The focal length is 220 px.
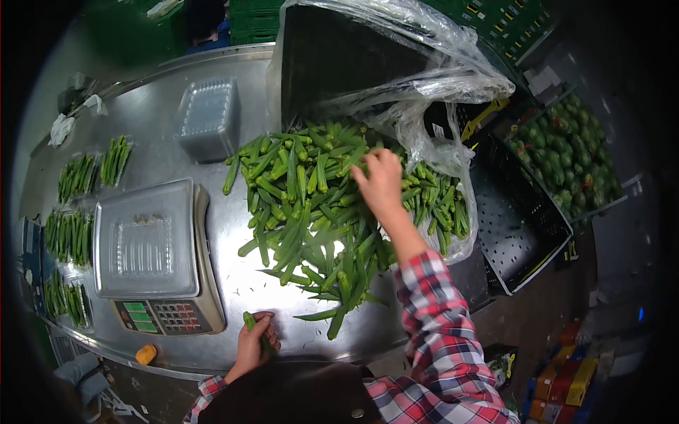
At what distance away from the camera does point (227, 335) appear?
384 mm

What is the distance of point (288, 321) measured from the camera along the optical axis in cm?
43.7

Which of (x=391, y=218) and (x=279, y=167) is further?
(x=279, y=167)

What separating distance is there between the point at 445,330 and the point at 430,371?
0.060 meters

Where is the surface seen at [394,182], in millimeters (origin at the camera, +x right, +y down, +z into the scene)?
(88, -53, 372)

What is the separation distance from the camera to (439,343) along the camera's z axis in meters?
0.233

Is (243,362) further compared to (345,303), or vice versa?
(345,303)

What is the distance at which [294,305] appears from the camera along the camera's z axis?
1.474ft

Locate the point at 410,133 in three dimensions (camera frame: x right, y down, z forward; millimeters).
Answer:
(153, -180, 459)

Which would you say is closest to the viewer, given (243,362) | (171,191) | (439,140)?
(243,362)

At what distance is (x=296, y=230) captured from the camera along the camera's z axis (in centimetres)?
43.6

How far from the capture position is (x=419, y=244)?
1.137ft

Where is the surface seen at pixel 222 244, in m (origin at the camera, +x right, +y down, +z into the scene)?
(-0.281, 0.074, 0.446)

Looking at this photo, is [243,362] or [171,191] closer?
[243,362]

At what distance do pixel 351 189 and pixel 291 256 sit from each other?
201mm

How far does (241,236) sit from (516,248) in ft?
3.601

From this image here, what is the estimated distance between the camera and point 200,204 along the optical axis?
403 millimetres

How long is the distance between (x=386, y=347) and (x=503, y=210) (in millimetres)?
805

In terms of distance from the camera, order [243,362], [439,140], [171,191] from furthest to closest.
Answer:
[439,140], [171,191], [243,362]

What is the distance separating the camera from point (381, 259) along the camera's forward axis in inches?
18.48

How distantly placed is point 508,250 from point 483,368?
86.4 cm

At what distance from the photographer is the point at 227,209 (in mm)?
476

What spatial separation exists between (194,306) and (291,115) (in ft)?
1.610
